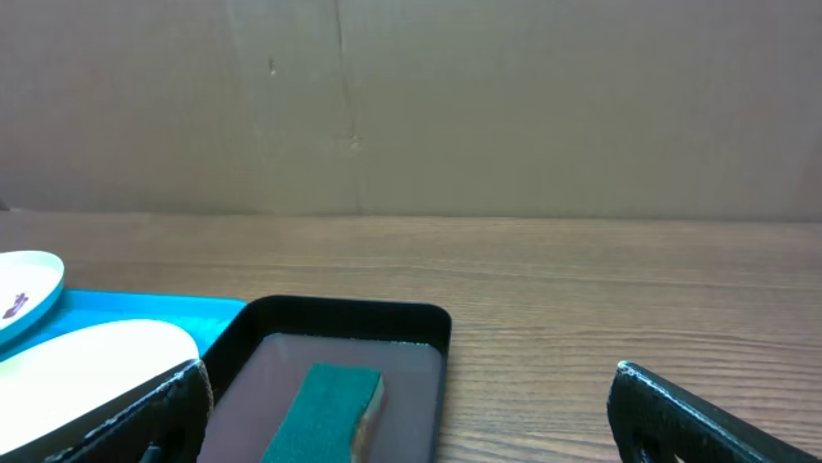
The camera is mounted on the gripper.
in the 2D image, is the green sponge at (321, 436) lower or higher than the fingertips Lower
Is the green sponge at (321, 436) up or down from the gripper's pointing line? Down
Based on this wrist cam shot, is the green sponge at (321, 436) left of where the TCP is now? Yes
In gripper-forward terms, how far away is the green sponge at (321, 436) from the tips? Approximately 10.8 cm
